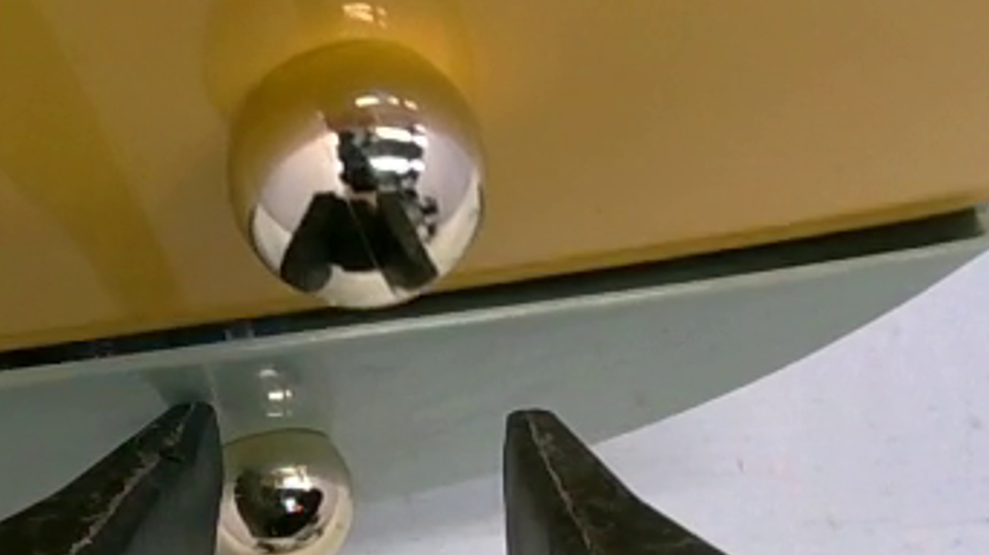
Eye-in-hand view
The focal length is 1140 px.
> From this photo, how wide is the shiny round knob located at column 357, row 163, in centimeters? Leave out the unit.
2
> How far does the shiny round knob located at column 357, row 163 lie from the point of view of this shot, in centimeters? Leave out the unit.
9
